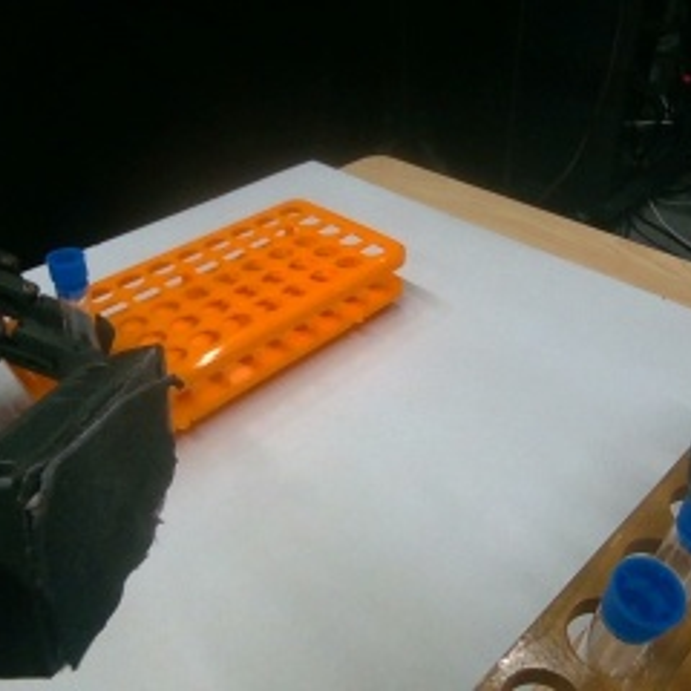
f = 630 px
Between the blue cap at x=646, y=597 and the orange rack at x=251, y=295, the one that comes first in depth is the blue cap.
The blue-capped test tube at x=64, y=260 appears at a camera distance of 27 cm.
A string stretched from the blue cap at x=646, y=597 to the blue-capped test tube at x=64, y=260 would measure 26 cm.
